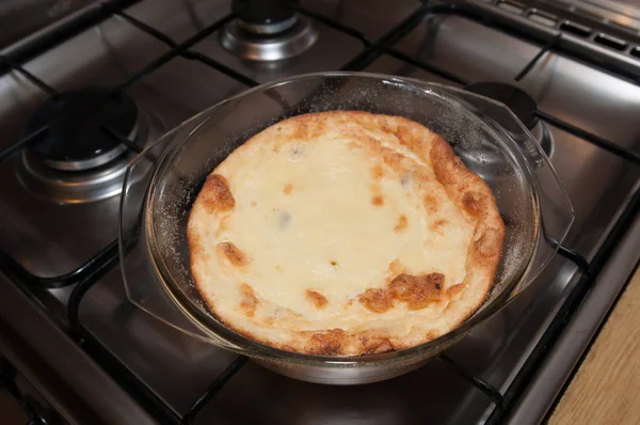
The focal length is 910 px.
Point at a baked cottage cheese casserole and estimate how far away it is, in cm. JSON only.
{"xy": [344, 235], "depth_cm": 56.0}
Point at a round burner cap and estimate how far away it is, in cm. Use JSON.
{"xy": [83, 128], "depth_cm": 63.5}
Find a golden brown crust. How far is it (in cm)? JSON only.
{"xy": [397, 278], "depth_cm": 53.5}
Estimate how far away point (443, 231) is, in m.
0.56
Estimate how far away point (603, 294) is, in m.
0.53
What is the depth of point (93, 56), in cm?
73.4
